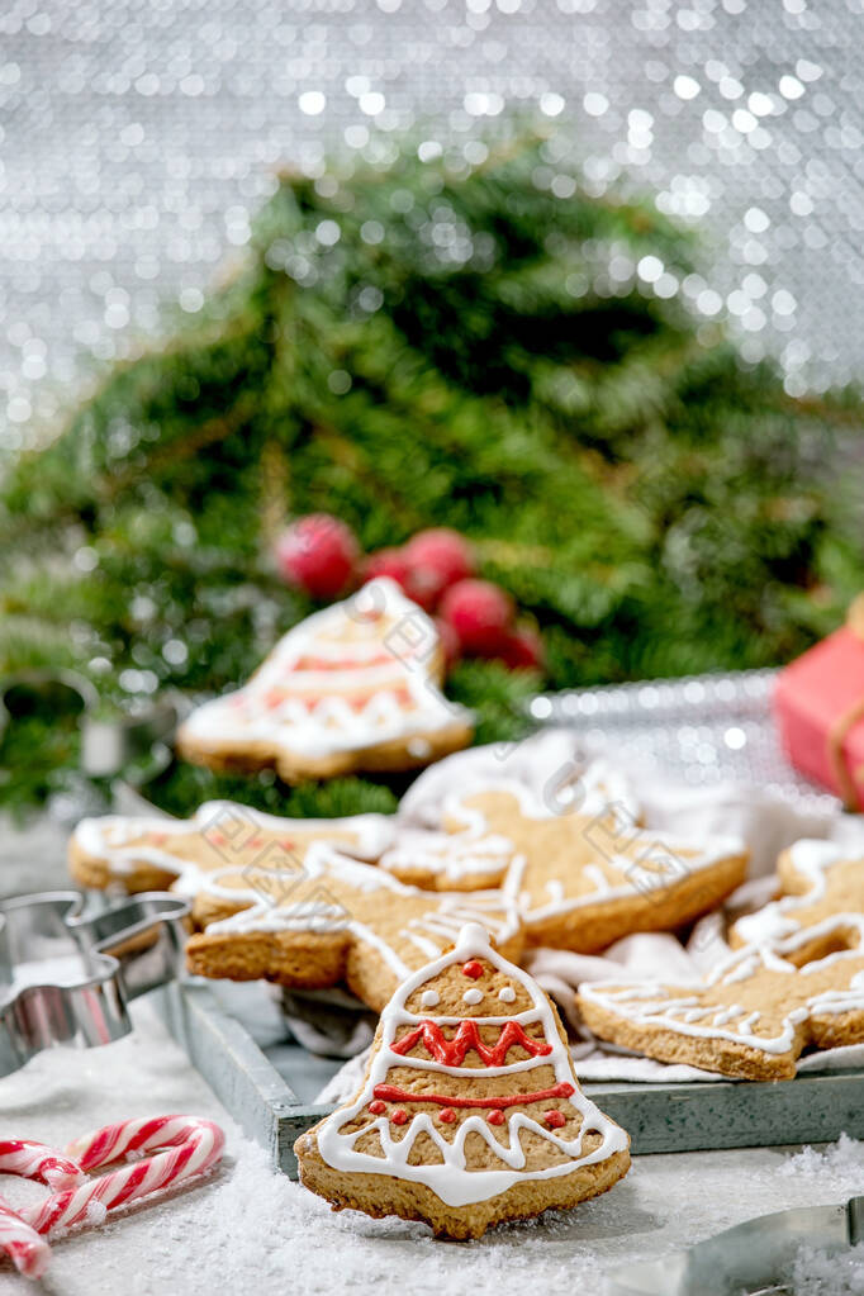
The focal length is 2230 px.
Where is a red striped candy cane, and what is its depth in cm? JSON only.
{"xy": [132, 1176], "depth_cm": 46.6}
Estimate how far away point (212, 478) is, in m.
0.935
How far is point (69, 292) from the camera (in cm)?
98.8
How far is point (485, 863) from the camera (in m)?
0.577
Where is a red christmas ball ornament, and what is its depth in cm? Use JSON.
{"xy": [318, 555], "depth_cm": 80.0}
